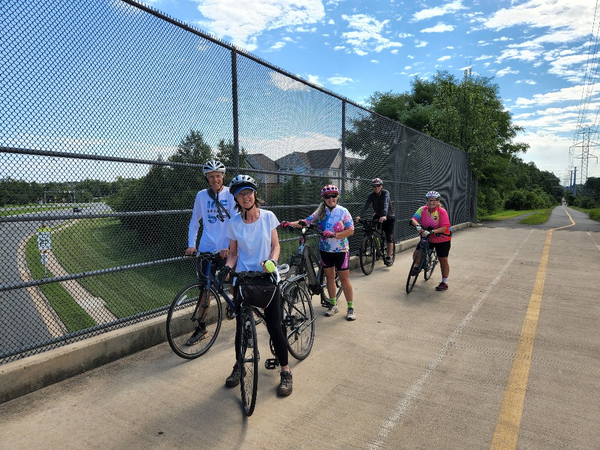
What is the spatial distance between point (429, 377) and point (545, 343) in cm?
188

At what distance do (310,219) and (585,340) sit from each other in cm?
368

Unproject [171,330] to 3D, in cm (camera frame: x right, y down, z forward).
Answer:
(-145, 119, 468)

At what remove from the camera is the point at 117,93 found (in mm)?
4438

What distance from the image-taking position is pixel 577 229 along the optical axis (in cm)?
2141

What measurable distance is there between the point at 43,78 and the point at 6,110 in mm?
458

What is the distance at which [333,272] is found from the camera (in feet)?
19.4

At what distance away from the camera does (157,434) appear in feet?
10.2

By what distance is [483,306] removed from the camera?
6.47 metres

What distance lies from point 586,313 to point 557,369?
8.16 ft

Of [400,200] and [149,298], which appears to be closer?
[149,298]

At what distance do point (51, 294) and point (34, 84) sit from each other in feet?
6.79

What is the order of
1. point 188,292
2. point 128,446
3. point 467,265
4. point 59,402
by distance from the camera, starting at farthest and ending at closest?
point 467,265 → point 188,292 → point 59,402 → point 128,446

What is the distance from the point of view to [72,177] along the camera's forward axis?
162 inches

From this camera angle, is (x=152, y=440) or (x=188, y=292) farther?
(x=188, y=292)

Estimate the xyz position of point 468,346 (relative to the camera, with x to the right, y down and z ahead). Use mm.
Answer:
(1959, 1414, 4816)

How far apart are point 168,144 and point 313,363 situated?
3100 mm

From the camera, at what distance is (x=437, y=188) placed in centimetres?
1638

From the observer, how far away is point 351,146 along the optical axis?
979 cm

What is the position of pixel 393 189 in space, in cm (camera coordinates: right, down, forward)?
(272, -102, 1207)

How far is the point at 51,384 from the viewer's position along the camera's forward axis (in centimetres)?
386

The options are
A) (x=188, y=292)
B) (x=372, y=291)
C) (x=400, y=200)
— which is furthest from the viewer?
(x=400, y=200)

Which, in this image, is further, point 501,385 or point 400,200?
point 400,200
